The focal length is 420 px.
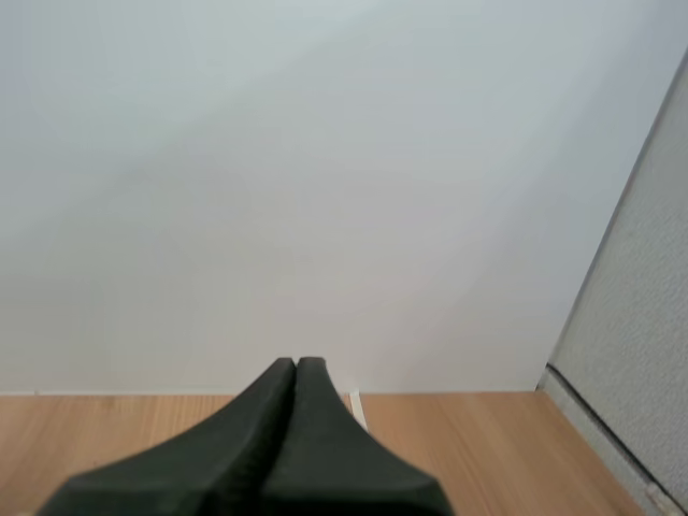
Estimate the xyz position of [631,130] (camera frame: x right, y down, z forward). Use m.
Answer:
(0.291, -0.135, 0.421)

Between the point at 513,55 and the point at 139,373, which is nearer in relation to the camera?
the point at 513,55

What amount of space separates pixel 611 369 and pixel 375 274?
29.5cm

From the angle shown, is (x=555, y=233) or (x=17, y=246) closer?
(x=17, y=246)

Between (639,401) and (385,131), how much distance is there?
1.279 feet

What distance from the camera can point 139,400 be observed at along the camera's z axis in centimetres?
45.7

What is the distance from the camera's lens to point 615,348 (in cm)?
46.7

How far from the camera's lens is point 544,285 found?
492mm

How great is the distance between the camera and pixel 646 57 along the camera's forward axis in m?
0.389

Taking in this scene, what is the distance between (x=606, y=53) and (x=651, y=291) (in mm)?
242

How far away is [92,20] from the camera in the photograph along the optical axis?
11.86 inches

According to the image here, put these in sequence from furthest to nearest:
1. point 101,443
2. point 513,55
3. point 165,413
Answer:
point 165,413 > point 101,443 > point 513,55

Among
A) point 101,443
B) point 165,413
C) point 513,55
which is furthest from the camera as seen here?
point 165,413

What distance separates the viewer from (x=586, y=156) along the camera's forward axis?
42.5cm

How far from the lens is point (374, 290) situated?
0.453 metres

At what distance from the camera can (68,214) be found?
0.362 m

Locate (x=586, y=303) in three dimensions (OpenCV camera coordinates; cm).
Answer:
(29.2, 5.1, 50.4)

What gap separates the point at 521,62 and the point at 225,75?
0.848 ft

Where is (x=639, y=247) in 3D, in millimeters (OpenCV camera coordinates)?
(313, -15, 442)

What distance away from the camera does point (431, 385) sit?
0.532 metres

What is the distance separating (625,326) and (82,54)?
0.575 meters

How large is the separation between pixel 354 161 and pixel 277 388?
1.035 ft
